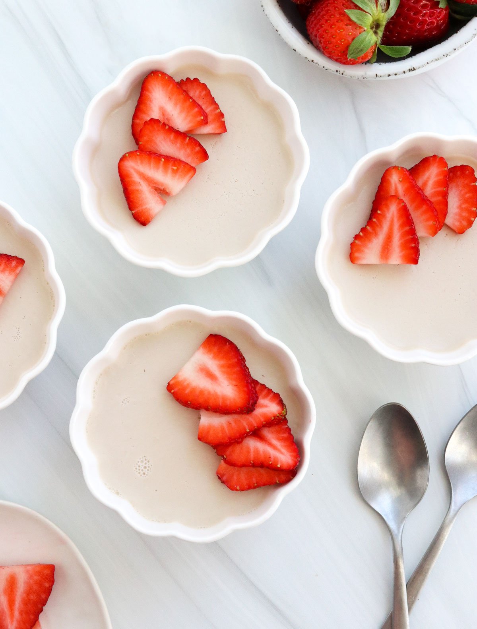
Next, the distance between the panna cotta dessert at (170,426) and the sliced strawberry at (215,379).
A. 19 mm B. 33 mm

B. 33 mm

What is the depth value of the panna cotta dessert at (170,426)?
A. 281 mm B. 401 mm C. 198 mm D. 570 mm

B. 401 mm

Is the white scalloped ramekin at (155,326)'s width under 46 mm?
A. Yes B. No

B. No

how wide would u say the panna cotta dessert at (170,426) is
A. 47 mm B. 10 mm C. 22 mm D. 99 mm

D. 99 mm

Would a 20 mm slot accommodate the sliced strawberry at (215,379) widthwise?
A. Yes B. No

B. No

gripper aperture needed for the spoon bowl at (393,463)?
A. 55 mm B. 36 mm

B. 36 mm

What's the straight distance from the spoon bowl at (393,463) over to the white scalloped ramekin at (155,326)?
A. 493 mm B. 924 mm C. 140 mm D. 262 mm

C. 140 mm

